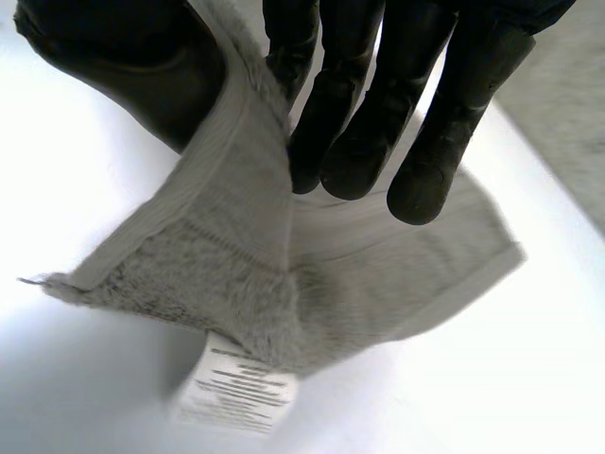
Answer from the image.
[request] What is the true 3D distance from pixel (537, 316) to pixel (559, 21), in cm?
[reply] 46.0
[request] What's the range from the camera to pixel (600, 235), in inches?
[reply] 22.5
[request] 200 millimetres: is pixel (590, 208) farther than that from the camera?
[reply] Yes
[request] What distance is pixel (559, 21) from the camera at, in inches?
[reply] 22.0
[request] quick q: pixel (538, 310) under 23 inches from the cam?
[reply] Yes
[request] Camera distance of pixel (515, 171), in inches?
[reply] 21.5
